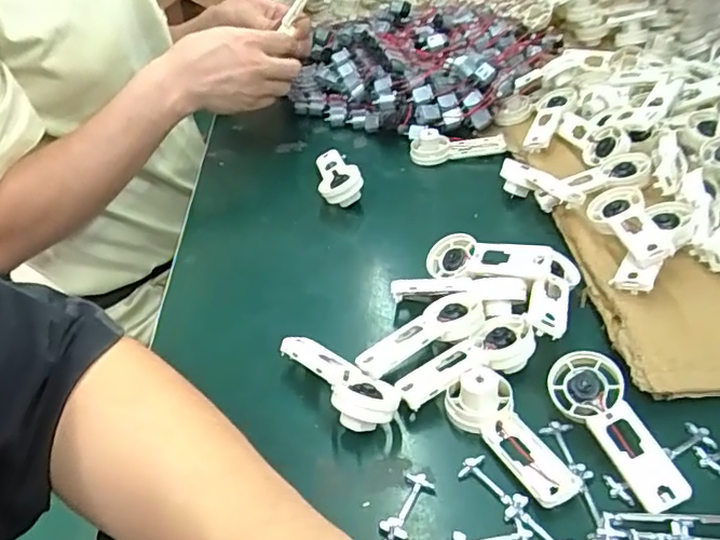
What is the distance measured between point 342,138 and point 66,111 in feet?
0.944

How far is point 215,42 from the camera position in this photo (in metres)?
0.577

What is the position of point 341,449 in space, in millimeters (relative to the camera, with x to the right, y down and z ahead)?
(-11, 106, 353)

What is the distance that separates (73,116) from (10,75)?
6.3 cm

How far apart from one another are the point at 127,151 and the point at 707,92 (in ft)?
1.814

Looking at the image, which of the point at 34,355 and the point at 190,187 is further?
the point at 190,187

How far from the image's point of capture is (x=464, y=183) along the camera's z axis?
1.980 feet

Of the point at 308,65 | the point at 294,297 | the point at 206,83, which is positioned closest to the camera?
the point at 294,297

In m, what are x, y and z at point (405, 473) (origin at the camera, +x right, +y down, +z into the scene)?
(0.025, 0.113, 0.333)

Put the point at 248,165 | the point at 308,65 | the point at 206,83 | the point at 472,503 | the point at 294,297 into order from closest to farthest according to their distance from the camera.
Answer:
the point at 472,503 < the point at 294,297 < the point at 206,83 < the point at 248,165 < the point at 308,65

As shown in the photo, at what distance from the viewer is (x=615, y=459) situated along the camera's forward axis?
0.317 m

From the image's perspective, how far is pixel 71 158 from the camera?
1.799 feet

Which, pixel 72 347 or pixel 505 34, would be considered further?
pixel 505 34

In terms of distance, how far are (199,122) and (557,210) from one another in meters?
0.537

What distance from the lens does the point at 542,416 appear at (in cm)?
35.6

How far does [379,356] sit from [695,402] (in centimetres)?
18.8

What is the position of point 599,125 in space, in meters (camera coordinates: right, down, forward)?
(0.221, -0.133, 0.562)

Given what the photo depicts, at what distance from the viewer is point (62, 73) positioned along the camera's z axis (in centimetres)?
55.6

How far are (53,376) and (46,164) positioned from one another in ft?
1.051

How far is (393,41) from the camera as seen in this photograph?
697mm

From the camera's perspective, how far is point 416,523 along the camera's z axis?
31.0 centimetres

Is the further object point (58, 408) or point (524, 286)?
point (524, 286)

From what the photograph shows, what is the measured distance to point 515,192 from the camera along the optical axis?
0.543m
